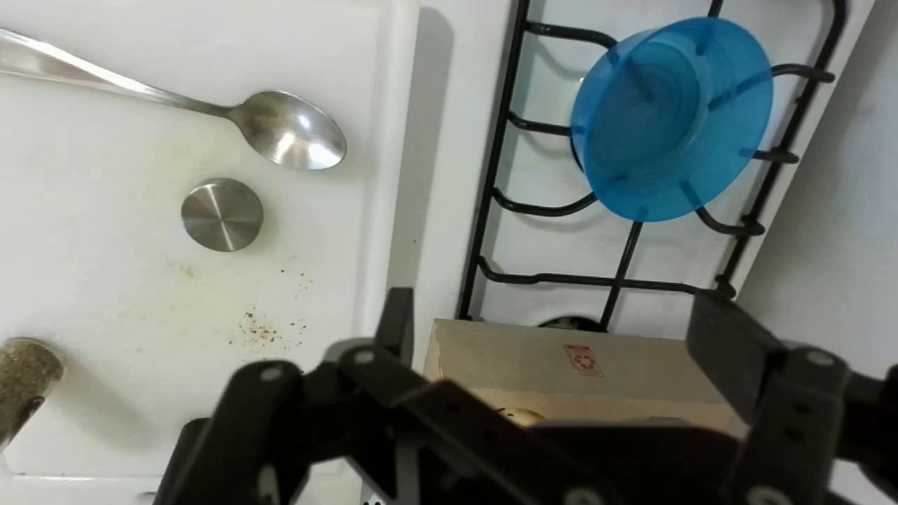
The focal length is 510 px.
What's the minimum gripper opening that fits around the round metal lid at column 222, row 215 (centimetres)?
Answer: 4.5 cm.
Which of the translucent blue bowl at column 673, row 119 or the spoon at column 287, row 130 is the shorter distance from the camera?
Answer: The spoon.
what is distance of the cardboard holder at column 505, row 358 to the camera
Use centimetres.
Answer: 36.6 cm.
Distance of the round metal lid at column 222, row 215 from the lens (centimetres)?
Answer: 30.5 cm.
